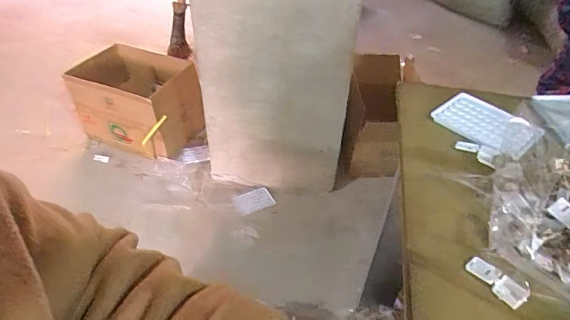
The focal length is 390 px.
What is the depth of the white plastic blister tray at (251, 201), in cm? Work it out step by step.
Opposite edges: (235, 208), (271, 194)
True size ≈ 13.4 cm
Size in pixels = sqrt((271 - 235)^2 + (208 - 194)^2) = 39 px
Depth = focal length * true size / size in pixels = 390 * 13.4 / 39 = 134.0 cm
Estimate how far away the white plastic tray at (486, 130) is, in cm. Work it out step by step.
Opposite edges: (441, 104), (530, 146)
True size ≈ 14.1 cm
Size in pixels = sqrt((530 - 441)^2 + (146 - 104)^2) = 98 px
Depth = focal length * true size / size in pixels = 390 * 14.1 / 98 = 56.1 cm
